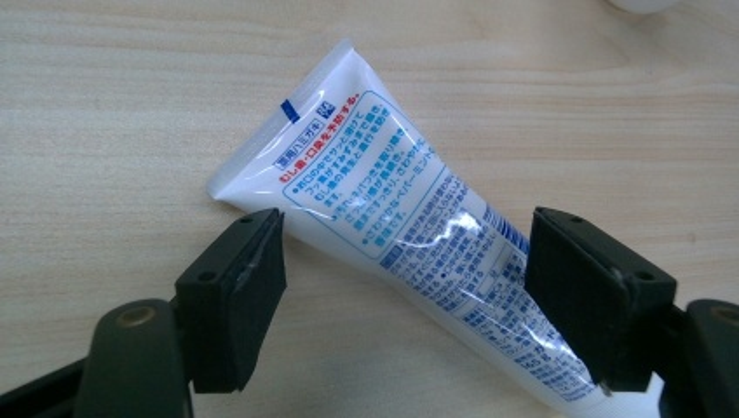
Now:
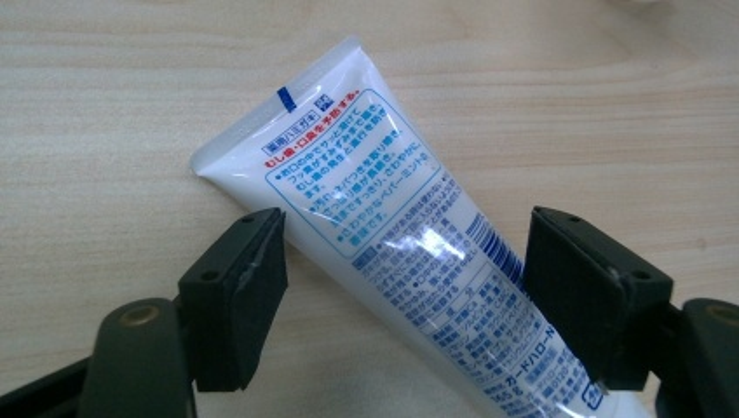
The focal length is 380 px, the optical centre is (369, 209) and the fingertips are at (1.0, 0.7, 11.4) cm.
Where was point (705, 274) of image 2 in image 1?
[695, 266]
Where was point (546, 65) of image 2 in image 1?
[553, 67]
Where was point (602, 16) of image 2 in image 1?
[602, 24]
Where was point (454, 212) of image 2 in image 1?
[468, 201]
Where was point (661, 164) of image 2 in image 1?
[655, 162]
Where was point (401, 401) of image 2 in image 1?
[417, 376]
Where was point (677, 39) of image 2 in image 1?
[669, 48]
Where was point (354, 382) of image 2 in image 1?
[367, 362]
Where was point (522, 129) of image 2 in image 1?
[531, 125]
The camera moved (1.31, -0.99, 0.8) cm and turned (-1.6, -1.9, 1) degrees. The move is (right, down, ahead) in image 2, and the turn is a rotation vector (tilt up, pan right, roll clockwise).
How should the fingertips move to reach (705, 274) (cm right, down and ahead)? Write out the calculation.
In image 1: (695, 266)
Lens distortion: small
Without the rotation = (695, 266) rotated by (1.6, 1.9, -1) degrees = (717, 251)
Shift in y = 251 - 274 = -23 px
Pixels from centre = 251 - 209 = 42 px
Depth = (focal length * move down - pixels from centre * move ahead) / shift = (380 * (-0.99) - 42 * 0.8) / (-23) = (-376.2 - 33.6) / (-23) = -409.8 / (-23) = 17.8 cm
Right of the camera ≈ 15.9 cm
Down from the camera ≈ 3.1 cm
Offset = (right, down, depth) - fingertips = (15.9, 3.1, 17.8) - (1.0, 0.7, 11.4) = (14.9, 2.4, 6.4) cm
Is that point where the fingertips would close? no
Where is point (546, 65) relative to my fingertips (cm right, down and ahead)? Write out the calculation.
In image 1: (553, 67)
Lens distortion: small
Without the rotation = (553, 67) rotated by (1.6, 1.9, -1) degrees = (568, 49)
Shift in x = 568 - 546 = 22 px
Pixels from centre = 568 - 369 = 199 px
Depth = (focal length * move right - pixels from centre * move ahead) / shift = (380 * 1.31 - 199 * 0.8) / 22 = (497.8 - 159.2) / 22 = 338.6 / 22 = 15.4 cm
Right of the camera = (x - centre x) * depth / focal length = (546 - 369) * 15.4 / 380 = 7.2 cm
Down from the camera = (y - centre y) * depth / focal length = (65 - 209) * 15.4 / 380 = -5.8 cm
Offset = (right, down, depth) - fingertips = (7.2, -5.8, 15.4) - (1.0, 0.7, 11.4) = (6.2, -6.5, 4.0) cm
Is that point where the fingertips would close? no
